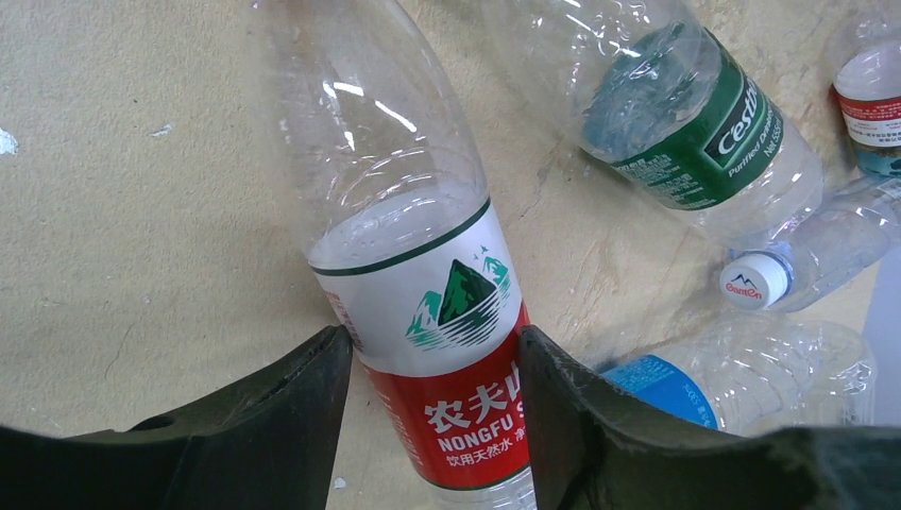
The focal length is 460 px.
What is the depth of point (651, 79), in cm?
16.2
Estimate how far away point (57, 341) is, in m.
0.138
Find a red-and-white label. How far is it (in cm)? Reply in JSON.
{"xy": [429, 308], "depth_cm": 12.5}
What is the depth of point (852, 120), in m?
0.326
